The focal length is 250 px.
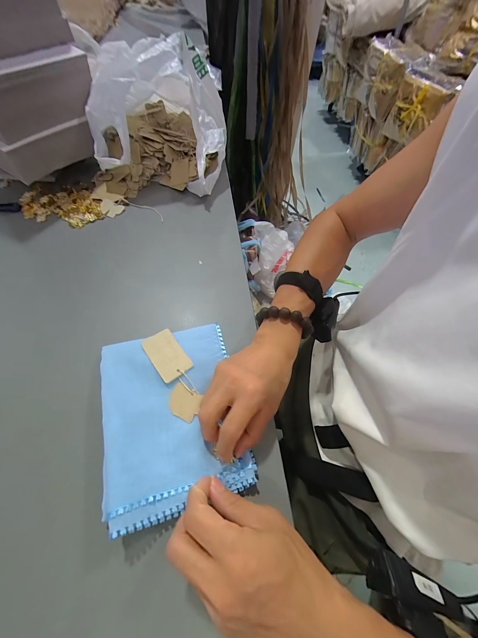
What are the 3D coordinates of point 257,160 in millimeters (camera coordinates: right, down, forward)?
(76, -655, 1029)

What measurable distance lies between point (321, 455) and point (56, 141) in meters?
0.707

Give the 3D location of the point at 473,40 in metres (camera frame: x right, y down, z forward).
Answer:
(1.012, -1.201, 1.072)

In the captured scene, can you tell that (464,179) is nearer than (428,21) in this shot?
Yes

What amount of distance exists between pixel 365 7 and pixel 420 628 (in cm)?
290.4

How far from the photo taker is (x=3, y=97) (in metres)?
0.366

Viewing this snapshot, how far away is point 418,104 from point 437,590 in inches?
66.84

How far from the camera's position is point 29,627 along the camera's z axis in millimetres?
295

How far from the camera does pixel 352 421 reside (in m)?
0.307

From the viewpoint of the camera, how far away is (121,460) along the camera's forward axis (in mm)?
247

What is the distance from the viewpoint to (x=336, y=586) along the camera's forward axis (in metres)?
0.187

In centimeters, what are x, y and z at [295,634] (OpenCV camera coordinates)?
(3.9, 21.8, 17.2)

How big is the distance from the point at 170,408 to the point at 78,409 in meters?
0.296

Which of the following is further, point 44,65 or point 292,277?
point 44,65

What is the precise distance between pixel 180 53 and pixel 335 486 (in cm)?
73.5

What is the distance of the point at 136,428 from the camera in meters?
0.268

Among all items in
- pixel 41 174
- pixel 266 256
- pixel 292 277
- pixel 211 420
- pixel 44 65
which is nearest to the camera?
pixel 211 420

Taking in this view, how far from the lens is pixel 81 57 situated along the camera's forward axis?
0.426 meters

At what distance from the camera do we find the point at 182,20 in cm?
118.4

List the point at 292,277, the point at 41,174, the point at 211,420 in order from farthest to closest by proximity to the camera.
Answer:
1. the point at 41,174
2. the point at 292,277
3. the point at 211,420

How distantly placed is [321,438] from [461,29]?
73.85 inches

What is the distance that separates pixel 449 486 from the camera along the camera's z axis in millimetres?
257

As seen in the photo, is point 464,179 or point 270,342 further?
point 270,342
